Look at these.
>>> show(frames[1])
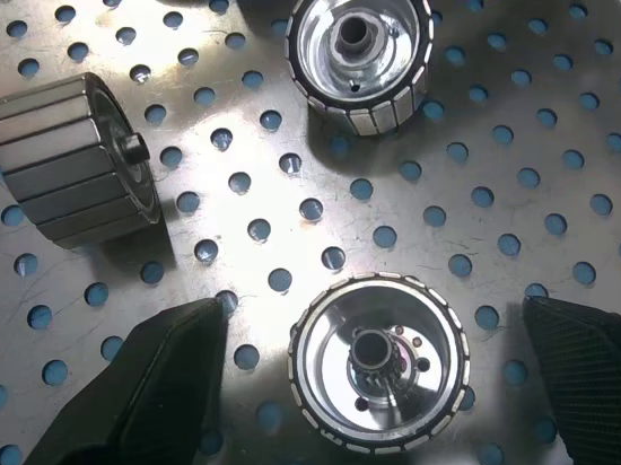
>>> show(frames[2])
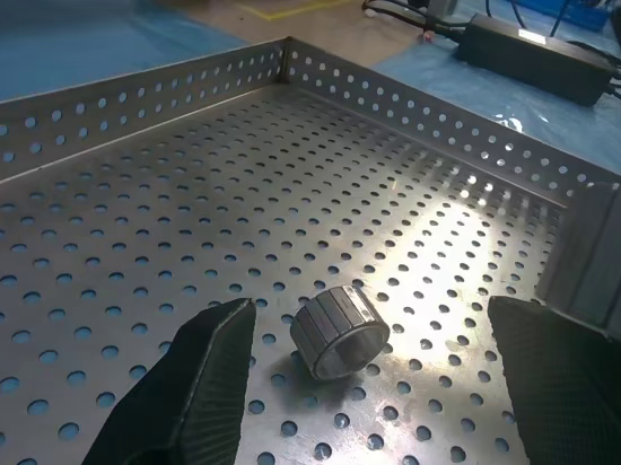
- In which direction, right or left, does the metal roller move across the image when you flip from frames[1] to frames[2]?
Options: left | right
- right
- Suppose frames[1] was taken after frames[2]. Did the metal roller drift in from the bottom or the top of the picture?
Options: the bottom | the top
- the bottom
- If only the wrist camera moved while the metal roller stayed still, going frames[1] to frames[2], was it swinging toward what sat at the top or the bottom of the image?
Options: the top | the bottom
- the top
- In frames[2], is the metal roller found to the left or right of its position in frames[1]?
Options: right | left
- right
